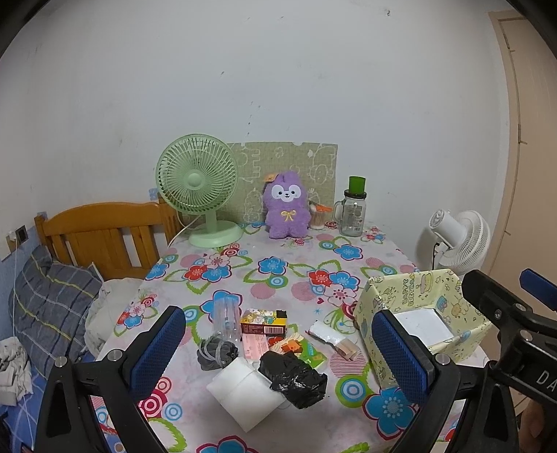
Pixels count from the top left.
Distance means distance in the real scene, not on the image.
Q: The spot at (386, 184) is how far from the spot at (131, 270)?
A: My estimate is 112.9 centimeters.
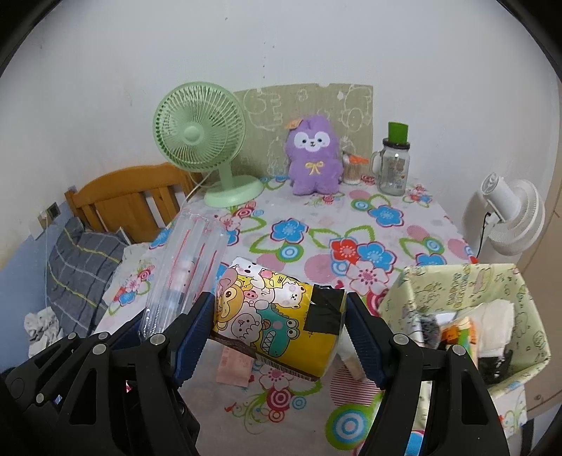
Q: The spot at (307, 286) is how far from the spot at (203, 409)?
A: My estimate is 21.1 centimeters.
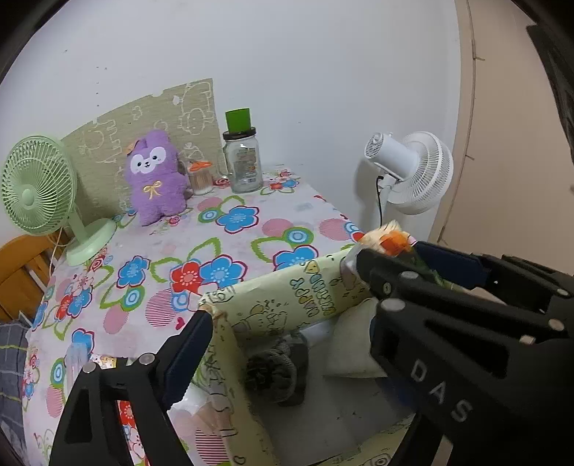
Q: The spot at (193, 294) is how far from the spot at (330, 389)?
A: My estimate is 20.8 centimeters.
